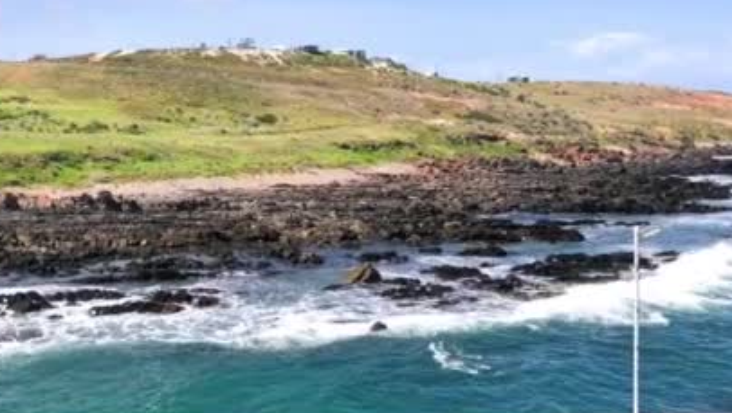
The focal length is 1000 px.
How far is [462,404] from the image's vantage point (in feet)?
116

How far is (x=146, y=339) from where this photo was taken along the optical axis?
42.5 m

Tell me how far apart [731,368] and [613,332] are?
239 inches

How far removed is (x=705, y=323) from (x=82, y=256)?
118 ft

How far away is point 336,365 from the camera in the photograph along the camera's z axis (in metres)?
39.2

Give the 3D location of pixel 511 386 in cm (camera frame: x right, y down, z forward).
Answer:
(536, 668, 3726)

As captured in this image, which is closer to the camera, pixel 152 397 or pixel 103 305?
pixel 152 397

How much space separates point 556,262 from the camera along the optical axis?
6016cm

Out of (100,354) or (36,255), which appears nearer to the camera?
(100,354)

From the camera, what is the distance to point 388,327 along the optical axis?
44857mm

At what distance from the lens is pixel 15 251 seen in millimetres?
60776

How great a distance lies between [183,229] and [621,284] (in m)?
29.9

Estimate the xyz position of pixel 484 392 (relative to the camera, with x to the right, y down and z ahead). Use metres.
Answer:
(4.29, 6.76, 36.58)

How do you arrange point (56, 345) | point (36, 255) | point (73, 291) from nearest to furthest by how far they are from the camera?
point (56, 345) → point (73, 291) → point (36, 255)

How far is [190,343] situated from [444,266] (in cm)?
2099

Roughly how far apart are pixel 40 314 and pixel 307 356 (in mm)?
14115

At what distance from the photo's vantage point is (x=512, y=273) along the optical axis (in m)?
57.9

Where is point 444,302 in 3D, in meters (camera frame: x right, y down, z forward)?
(3.92, 4.79, 50.29)

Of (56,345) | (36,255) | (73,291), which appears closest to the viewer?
(56,345)

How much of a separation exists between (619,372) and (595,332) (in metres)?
5.73

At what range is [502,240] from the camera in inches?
2776

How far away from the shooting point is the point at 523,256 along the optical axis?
64956 mm
